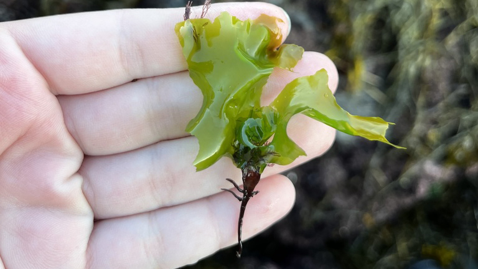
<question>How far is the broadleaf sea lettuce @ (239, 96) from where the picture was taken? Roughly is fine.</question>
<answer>Around 17 centimetres</answer>
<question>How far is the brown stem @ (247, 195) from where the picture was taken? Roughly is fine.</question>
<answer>Around 17 centimetres</answer>
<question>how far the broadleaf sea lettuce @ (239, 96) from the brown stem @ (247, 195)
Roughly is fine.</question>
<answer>Around 3 centimetres</answer>
